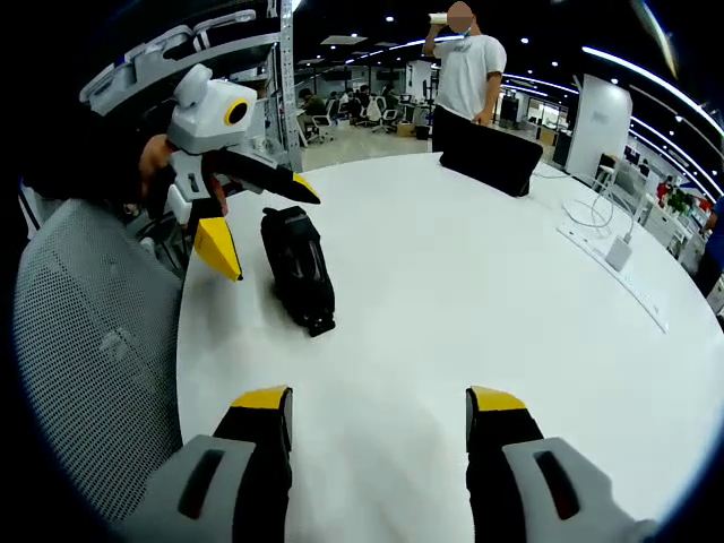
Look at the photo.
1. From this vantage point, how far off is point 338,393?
6.5 in
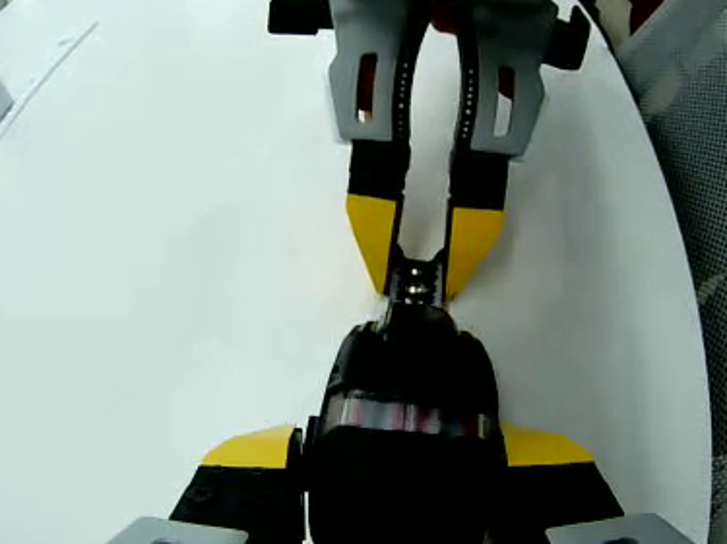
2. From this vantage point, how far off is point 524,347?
7.0 in
